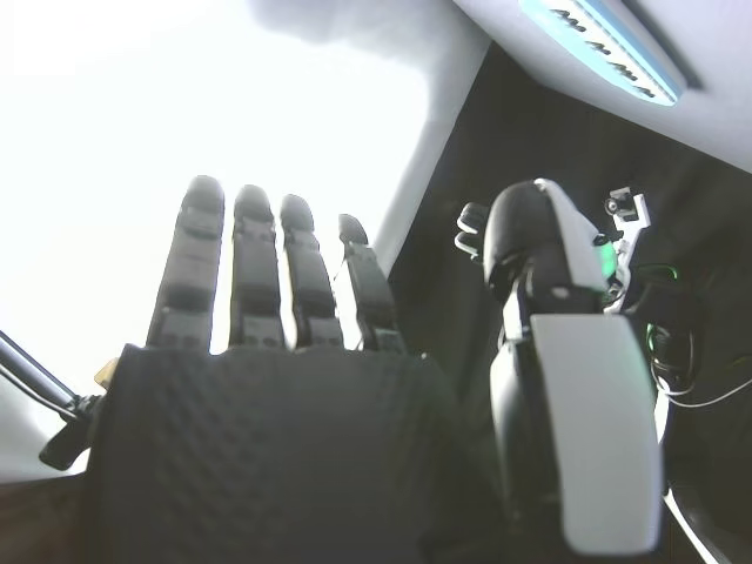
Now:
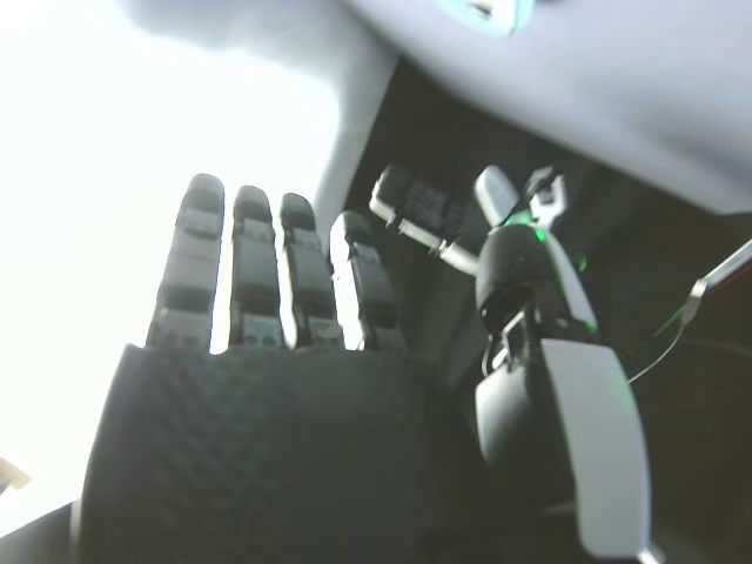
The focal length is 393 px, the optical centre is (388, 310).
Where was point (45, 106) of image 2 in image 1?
[181, 95]
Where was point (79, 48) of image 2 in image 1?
[211, 44]
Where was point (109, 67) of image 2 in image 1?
[233, 61]
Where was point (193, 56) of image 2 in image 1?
[302, 50]
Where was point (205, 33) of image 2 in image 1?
[313, 28]
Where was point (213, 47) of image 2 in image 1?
[320, 40]
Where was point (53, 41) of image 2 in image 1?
[191, 39]
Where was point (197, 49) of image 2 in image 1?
[306, 43]
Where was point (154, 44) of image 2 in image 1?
[271, 39]
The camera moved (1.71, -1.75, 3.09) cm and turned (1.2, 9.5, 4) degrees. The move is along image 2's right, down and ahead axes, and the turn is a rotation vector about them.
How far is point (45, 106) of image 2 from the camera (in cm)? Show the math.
Match in image 1: (181, 95)
Lens distortion: too large to triangulate
Estimated depth: about 41.2 cm
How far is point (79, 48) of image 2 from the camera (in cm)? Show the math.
Match in image 1: (211, 44)
Lens distortion: too large to triangulate
Estimated depth: about 41.4 cm
